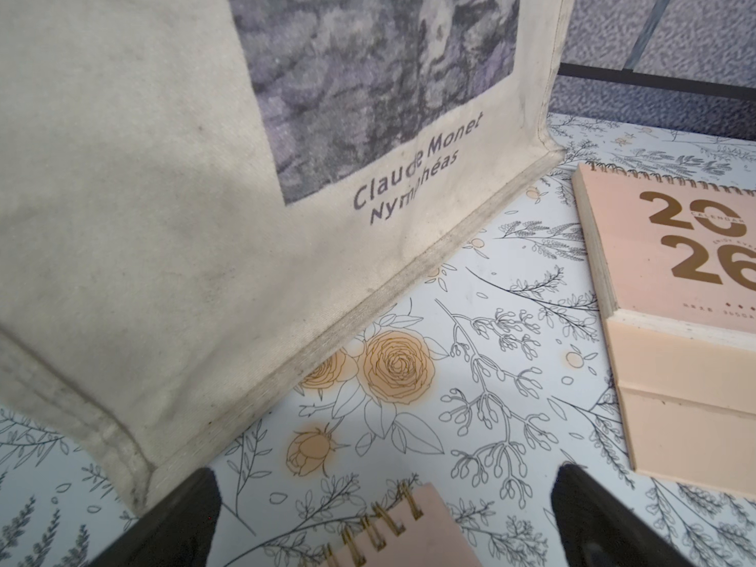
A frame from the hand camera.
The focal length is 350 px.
Along the gripper's pointing direction, the cream canvas tote bag at (99, 193) lies ahead of the fingertips by twenty-two millimetres.
The horizontal and vertical correction to target the cream canvas tote bag at (99, 193) is sixty-nine millimetres to the left and sixty-nine millimetres up.
